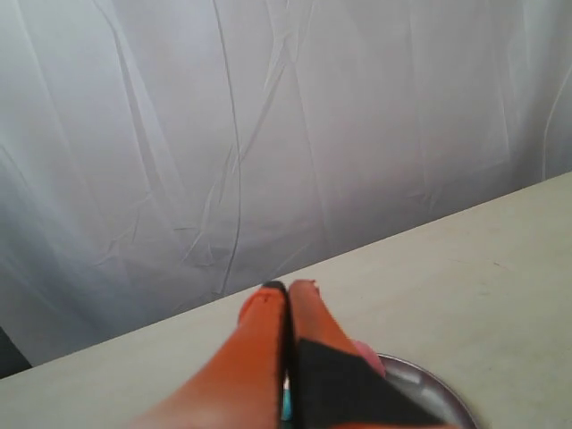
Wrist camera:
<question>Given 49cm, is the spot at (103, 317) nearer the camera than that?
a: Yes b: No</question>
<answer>b</answer>
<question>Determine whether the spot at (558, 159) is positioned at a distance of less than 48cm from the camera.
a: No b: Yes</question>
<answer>a</answer>
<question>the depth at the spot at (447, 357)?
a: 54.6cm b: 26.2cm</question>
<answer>a</answer>
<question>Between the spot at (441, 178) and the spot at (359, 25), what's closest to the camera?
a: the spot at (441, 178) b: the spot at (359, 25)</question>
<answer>b</answer>
